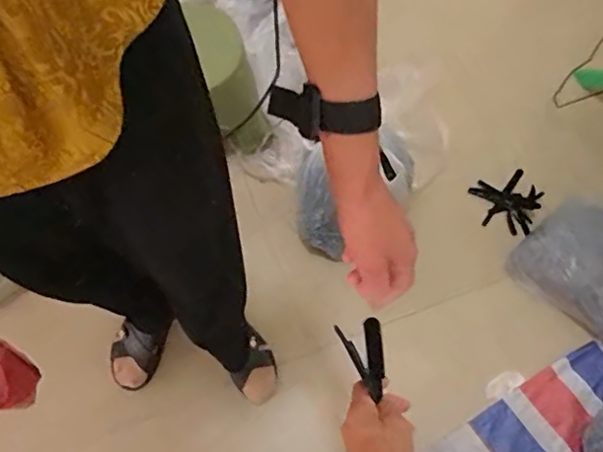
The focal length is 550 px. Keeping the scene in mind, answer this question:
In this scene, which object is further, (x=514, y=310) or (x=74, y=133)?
(x=514, y=310)

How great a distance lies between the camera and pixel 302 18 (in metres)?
0.341

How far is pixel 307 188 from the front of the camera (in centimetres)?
101.1

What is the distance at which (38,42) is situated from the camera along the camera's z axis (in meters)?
0.343

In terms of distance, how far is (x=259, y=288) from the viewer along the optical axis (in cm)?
107.6

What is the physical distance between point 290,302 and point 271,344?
0.090 metres

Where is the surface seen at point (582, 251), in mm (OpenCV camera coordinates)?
(527, 49, 992)

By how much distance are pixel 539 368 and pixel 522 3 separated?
1.264 m

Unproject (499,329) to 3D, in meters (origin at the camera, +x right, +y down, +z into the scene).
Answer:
(0.406, 0.212, 1.081)

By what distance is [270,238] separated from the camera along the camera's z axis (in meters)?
1.149

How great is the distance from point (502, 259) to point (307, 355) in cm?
46.7

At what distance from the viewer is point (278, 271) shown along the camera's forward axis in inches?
43.58

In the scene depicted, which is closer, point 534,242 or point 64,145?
point 64,145

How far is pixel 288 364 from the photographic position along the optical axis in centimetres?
101.8

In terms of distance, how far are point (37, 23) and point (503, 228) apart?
1028 millimetres

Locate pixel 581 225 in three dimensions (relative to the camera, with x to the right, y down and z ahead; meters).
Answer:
(0.525, 0.001, 0.995)

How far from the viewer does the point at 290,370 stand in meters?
1.017

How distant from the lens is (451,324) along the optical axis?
1.118m

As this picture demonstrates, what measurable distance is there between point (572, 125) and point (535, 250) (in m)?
0.464

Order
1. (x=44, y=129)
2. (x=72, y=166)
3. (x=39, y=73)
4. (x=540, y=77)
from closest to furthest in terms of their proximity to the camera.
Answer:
(x=39, y=73) → (x=44, y=129) → (x=72, y=166) → (x=540, y=77)

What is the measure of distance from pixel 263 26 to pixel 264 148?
352 mm

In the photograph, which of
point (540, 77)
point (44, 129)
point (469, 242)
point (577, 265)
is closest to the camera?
point (44, 129)
